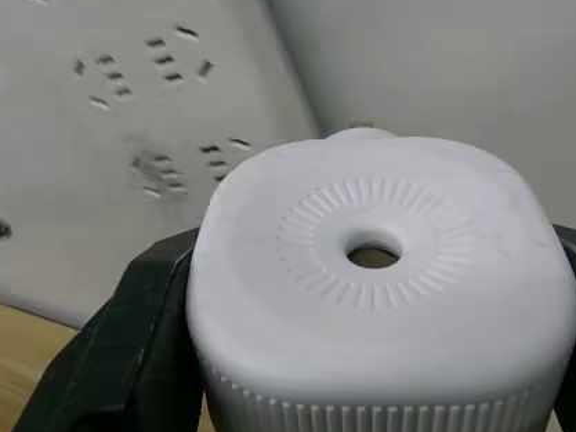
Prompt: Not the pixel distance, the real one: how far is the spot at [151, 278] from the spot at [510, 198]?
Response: approximately 5.5 cm

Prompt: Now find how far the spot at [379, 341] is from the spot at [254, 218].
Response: approximately 2.9 cm

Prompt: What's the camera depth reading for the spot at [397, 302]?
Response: approximately 7.1 cm

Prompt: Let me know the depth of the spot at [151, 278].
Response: approximately 7.7 cm

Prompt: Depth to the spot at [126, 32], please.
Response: approximately 18.9 cm

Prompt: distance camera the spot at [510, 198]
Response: approximately 8.3 cm

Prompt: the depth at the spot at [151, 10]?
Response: approximately 18.0 cm

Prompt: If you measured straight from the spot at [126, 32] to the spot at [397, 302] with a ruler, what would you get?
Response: approximately 15.7 cm

